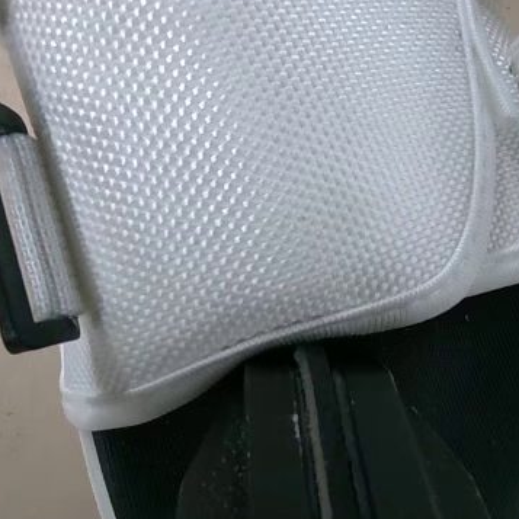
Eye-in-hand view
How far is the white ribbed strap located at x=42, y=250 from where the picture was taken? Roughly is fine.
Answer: about 3 in
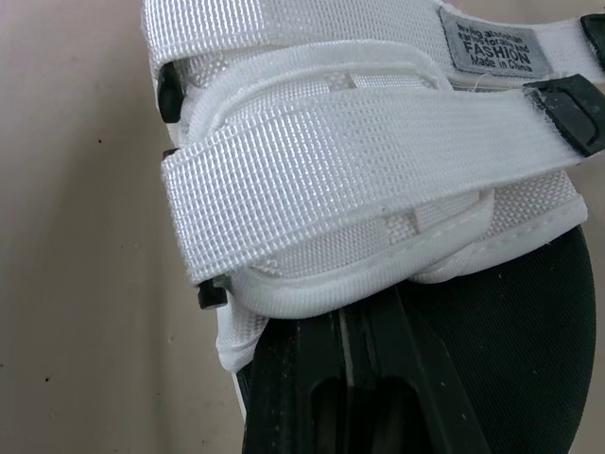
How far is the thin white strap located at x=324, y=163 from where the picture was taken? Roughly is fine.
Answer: about 2 in
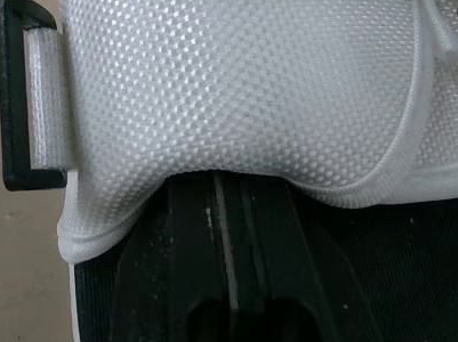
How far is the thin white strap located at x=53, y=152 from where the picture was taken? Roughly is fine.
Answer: about 3 in
